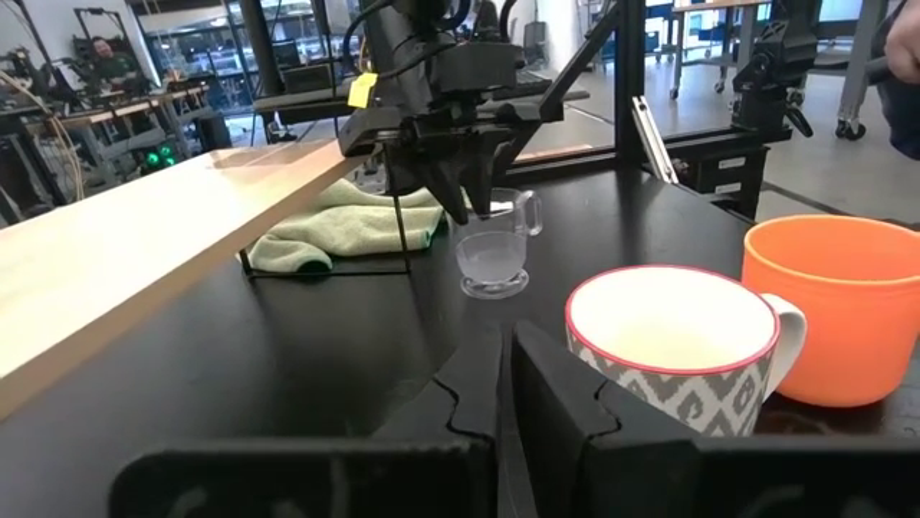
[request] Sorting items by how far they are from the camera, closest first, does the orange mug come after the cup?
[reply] yes
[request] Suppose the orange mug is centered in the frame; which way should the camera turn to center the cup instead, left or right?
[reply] left
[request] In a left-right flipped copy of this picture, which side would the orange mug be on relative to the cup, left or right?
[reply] left
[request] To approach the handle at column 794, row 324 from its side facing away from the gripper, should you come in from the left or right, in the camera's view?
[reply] right
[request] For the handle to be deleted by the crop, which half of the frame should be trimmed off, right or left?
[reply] right
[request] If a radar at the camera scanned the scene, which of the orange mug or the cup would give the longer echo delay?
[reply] the orange mug
